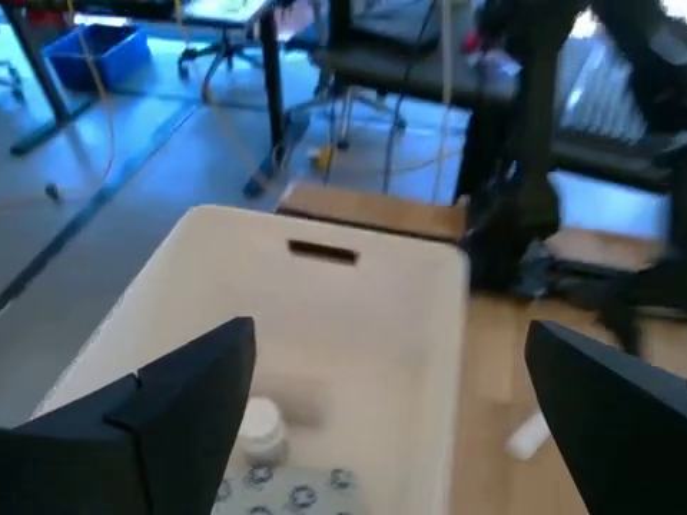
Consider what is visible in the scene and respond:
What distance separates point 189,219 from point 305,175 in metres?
1.881

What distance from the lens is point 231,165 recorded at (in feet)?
7.869

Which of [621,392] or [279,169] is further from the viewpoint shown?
[279,169]

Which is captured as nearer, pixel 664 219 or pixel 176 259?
pixel 664 219

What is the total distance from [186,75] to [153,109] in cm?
45.8

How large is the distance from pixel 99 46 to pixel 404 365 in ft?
10.617

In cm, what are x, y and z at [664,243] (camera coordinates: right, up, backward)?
(26.5, 1.1, -38.4)

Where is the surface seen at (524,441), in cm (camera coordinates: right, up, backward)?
(21.4, -21.8, -54.7)

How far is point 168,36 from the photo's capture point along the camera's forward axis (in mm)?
3284

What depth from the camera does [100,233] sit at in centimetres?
202.5

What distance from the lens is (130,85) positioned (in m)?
3.011

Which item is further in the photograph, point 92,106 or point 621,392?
point 92,106

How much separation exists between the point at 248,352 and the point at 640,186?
3.064ft

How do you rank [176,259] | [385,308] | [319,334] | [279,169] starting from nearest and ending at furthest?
[176,259] → [385,308] → [319,334] → [279,169]

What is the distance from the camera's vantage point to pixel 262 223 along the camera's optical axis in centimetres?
49.9

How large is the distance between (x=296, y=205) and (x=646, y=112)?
549mm

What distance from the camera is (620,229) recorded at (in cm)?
79.8

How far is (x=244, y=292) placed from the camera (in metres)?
0.577

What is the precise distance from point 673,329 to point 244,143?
2.250 m

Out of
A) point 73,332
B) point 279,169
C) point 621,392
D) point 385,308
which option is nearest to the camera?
point 621,392

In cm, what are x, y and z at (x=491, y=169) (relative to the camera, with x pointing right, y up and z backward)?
(27.5, 16.3, -86.7)

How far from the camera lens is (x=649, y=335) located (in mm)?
660

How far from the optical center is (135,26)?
3.035 m
